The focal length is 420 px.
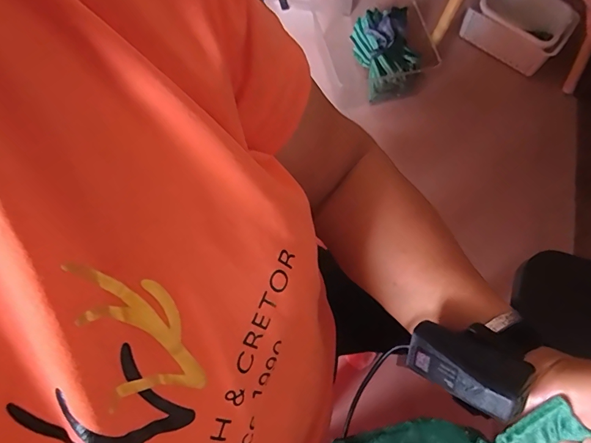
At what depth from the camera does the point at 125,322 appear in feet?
0.572

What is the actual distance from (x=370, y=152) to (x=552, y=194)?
111.1 centimetres

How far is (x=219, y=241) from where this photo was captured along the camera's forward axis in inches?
7.99

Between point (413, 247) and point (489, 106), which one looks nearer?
point (413, 247)

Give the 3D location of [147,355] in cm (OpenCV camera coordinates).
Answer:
(-6.2, 5.8, 17.8)

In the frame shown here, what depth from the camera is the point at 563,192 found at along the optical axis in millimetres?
1200

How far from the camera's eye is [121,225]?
17.4 cm

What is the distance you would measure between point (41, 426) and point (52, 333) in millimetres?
40

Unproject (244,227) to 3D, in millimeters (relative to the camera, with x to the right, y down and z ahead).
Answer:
(-24, 4, 211)

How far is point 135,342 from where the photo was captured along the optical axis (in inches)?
6.92

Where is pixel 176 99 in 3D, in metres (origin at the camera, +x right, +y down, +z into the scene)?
(-0.047, -0.047, 0.182)

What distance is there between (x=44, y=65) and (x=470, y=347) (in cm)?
23.4

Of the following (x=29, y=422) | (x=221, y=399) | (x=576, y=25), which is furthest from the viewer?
(x=576, y=25)

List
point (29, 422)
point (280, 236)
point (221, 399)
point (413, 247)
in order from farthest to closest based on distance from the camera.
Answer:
point (413, 247), point (280, 236), point (221, 399), point (29, 422)

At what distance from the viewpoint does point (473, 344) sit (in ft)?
0.759

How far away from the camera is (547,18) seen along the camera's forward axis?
135.0 cm

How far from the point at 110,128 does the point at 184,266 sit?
0.202ft

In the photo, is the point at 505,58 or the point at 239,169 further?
the point at 505,58

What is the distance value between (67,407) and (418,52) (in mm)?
1304

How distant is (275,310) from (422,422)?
0.131 metres

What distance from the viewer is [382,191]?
1.027ft

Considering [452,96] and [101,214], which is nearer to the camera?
[101,214]

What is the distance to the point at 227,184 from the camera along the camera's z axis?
20.3 cm
